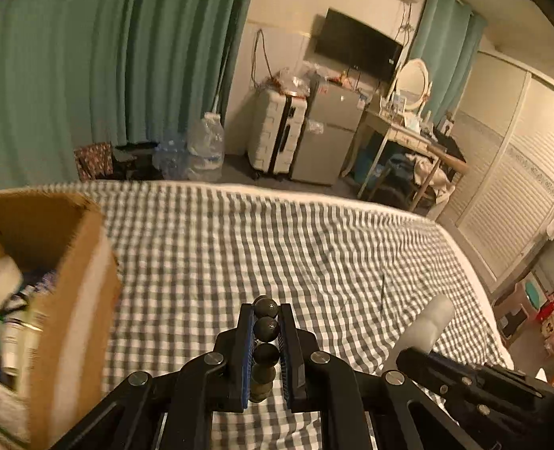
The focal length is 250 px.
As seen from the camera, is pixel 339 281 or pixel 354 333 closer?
pixel 354 333

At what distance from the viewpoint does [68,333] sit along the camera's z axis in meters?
0.13

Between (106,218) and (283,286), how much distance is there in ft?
1.03

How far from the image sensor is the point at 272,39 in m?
1.44

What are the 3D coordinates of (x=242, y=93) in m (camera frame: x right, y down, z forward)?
(-0.257, -1.039, 1.725)

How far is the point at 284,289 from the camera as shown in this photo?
34.6 centimetres

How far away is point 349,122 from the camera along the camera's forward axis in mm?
1598

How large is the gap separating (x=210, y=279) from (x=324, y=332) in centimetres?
17.5

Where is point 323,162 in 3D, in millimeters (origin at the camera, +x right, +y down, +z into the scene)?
(349, -470, 1775)

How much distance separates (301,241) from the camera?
16.68 inches

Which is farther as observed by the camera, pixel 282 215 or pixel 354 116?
pixel 354 116

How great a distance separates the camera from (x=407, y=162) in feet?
4.98

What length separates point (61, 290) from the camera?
124 millimetres

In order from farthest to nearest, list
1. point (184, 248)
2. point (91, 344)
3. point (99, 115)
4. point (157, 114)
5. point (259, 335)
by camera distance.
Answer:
point (157, 114) > point (99, 115) > point (184, 248) > point (91, 344) > point (259, 335)

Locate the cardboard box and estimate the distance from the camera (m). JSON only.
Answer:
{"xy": [74, 295], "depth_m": 0.144}

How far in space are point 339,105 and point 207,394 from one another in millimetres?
1736

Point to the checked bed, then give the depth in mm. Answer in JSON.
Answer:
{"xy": [313, 247], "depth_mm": 419}

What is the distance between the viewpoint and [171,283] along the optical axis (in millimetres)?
304

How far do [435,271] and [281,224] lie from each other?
0.37 m
